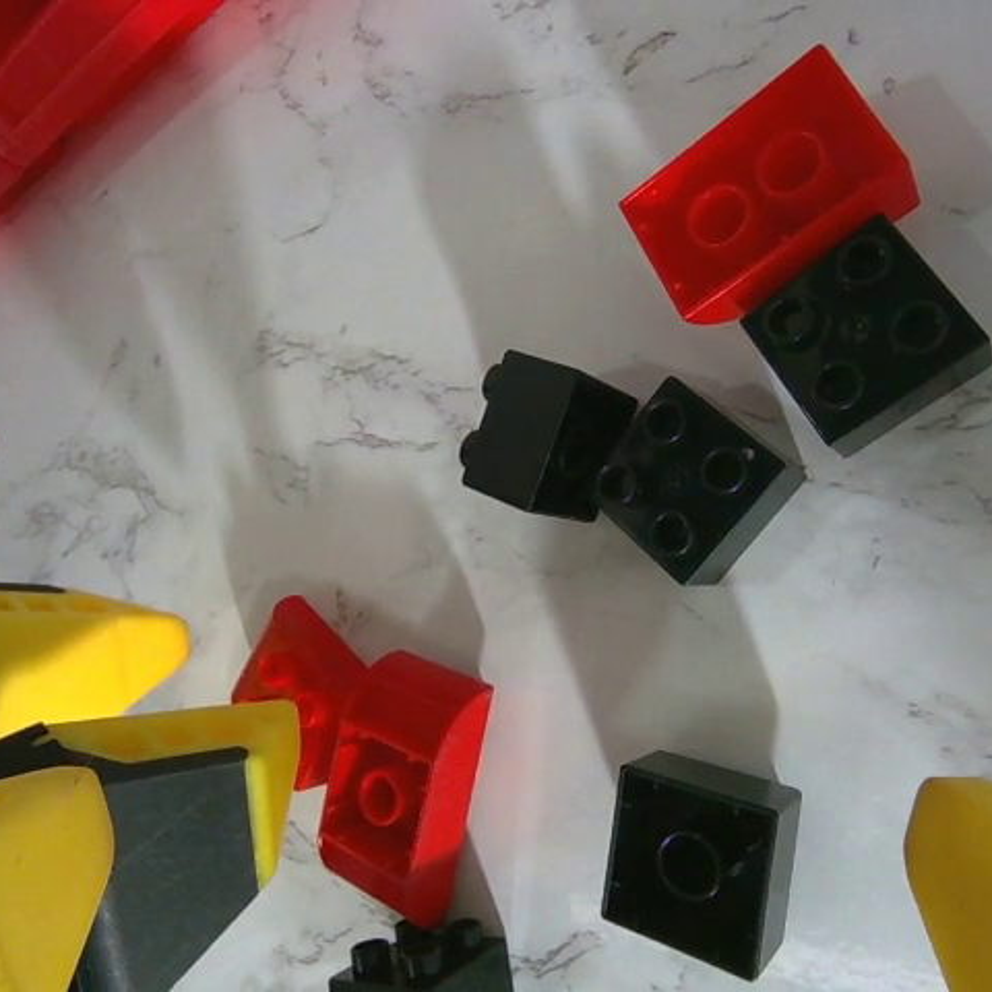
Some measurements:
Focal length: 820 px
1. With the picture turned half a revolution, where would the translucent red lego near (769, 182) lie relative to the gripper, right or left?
left
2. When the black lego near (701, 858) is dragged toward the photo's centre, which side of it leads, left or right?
left
